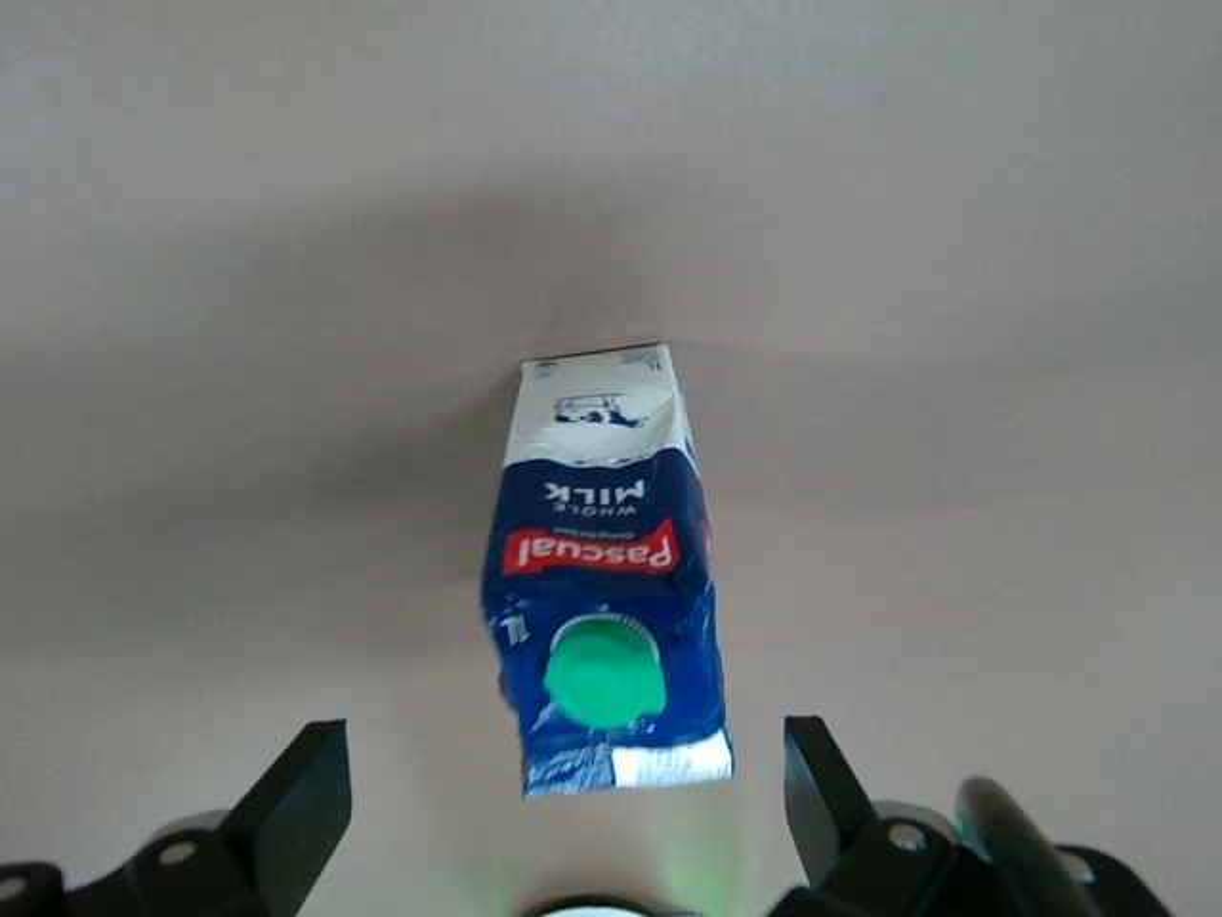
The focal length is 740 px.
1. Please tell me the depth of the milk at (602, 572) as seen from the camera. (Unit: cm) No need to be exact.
23 cm
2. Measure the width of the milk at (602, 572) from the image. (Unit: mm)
72 mm
